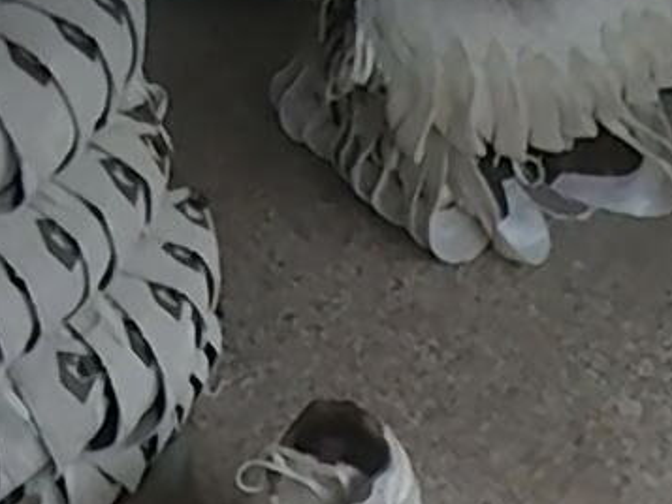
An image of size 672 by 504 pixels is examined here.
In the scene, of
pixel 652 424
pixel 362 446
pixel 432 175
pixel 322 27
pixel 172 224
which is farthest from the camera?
pixel 322 27

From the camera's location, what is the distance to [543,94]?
4.038 ft

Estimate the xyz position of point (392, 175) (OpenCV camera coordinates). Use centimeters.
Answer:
(6.7, -9.0, 128.4)

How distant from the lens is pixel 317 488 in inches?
33.13

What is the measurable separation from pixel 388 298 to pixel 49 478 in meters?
0.454

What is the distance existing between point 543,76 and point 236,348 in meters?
0.462

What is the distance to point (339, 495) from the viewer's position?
83.2 cm

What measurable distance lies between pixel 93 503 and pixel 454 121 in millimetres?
564

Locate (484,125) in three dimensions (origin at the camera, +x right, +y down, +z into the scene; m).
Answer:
(0.166, -0.142, 1.210)

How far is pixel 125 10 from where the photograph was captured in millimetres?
809

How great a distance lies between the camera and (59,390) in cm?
85.6

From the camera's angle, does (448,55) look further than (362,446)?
Yes

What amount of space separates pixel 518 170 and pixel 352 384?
0.406 meters

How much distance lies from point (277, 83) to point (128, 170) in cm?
61.8

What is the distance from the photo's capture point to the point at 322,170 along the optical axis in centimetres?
139.0

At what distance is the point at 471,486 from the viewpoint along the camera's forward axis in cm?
102.2

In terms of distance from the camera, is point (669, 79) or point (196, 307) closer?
point (196, 307)

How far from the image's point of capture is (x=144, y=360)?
0.897 m

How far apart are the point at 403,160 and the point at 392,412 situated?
0.326 metres

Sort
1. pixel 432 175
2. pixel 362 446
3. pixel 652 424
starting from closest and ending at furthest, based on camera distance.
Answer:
pixel 362 446
pixel 652 424
pixel 432 175

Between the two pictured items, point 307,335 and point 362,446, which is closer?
point 362,446

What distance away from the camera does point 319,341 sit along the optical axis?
116.2cm

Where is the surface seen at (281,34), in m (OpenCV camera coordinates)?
(-0.077, -0.306, 1.529)
